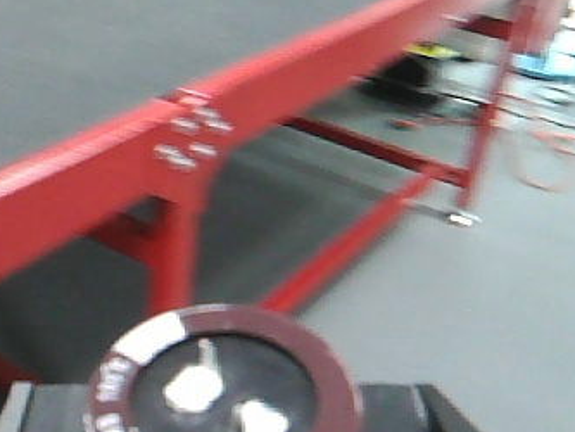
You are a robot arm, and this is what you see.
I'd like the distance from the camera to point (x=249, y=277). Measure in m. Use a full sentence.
From the viewpoint of this photo, point (x=249, y=277) is 1.913 meters away.

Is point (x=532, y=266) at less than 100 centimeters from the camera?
No.

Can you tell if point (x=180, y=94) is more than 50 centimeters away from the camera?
Yes.

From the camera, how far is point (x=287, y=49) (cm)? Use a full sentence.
The range from the camera to point (x=287, y=49) is 115.6 centimeters.

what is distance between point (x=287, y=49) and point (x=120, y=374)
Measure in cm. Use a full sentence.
The vector from point (x=287, y=49) to point (x=120, y=374) has a length of 108.5 centimeters.

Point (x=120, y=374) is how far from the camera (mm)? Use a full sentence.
In camera coordinates, point (x=120, y=374) has a depth of 100 millimeters.

